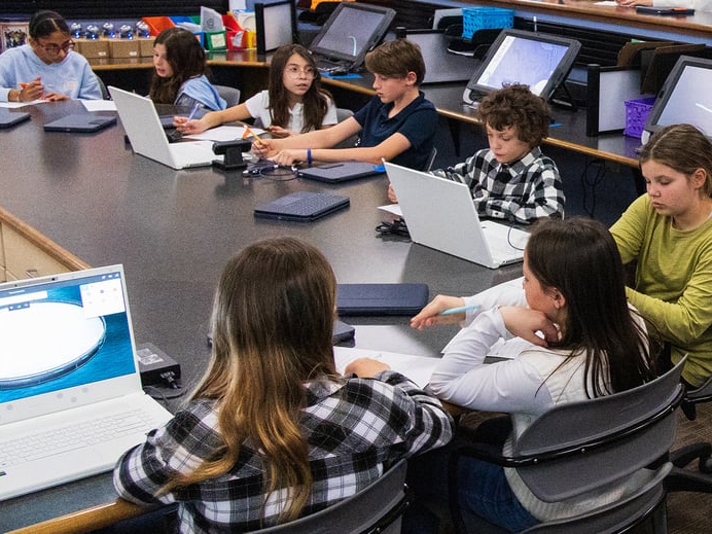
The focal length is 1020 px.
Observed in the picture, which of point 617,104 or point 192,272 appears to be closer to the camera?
point 192,272

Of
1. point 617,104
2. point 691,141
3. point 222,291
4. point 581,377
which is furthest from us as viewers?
point 617,104

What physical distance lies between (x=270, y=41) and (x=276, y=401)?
4.89m

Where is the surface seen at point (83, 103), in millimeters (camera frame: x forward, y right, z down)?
(4488, -1200, -722)

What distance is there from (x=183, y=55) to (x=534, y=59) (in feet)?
4.99

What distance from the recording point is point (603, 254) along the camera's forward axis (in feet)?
5.73

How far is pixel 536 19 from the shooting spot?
5098mm

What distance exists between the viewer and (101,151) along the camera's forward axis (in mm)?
3639

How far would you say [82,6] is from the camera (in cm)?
611

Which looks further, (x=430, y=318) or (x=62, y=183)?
(x=62, y=183)

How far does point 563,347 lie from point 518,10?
3.76 metres

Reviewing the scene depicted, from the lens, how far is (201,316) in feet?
7.04

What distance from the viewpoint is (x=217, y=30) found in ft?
20.0

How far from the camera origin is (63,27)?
4.52m

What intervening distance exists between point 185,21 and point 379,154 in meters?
3.28

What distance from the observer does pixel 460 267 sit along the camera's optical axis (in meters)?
2.44

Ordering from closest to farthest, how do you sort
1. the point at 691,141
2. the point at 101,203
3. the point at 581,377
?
the point at 581,377 < the point at 691,141 < the point at 101,203

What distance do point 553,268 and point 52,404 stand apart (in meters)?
0.87

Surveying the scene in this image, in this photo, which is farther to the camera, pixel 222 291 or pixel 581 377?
pixel 581 377

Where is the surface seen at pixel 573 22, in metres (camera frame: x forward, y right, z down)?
(4.88, 1.04, -1.18)

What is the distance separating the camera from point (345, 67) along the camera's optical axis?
535 cm

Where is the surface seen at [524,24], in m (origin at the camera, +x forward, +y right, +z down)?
(5.19, 0.86, -1.24)

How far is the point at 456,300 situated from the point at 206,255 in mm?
766
